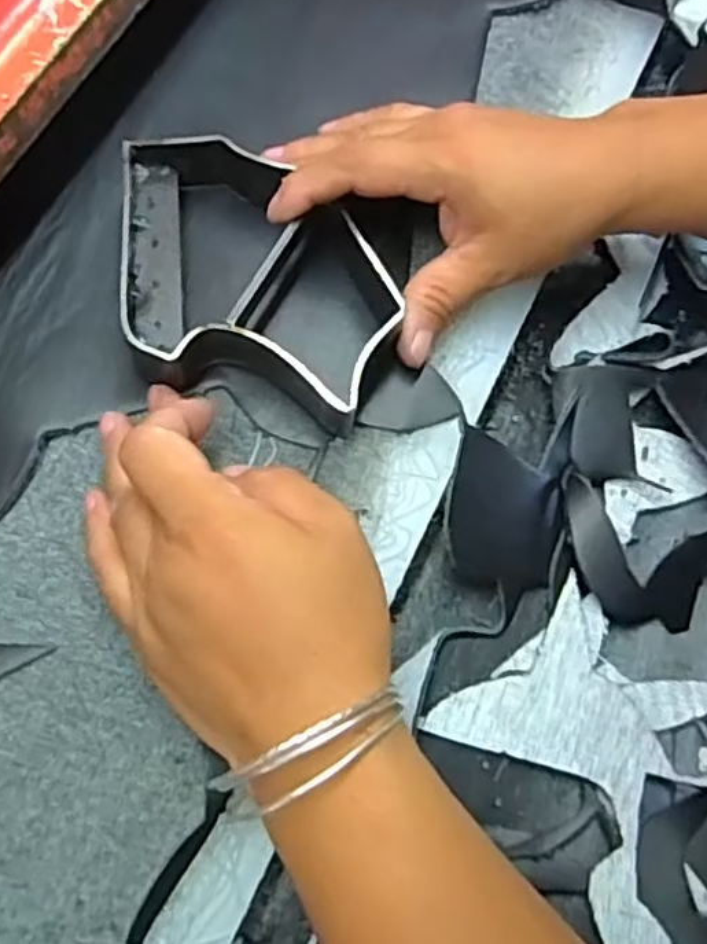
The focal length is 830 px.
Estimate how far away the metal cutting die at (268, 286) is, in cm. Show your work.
Edge pixels: (118, 300), (458, 399)
True span ≈ 15.0 cm
Span in pixels = √((458 - 118)² + (399 - 300)²) = 354 px
Distance from the camera = focal length · true span / span in pixels = 830 · 15.0 / 354 = 35.2 cm
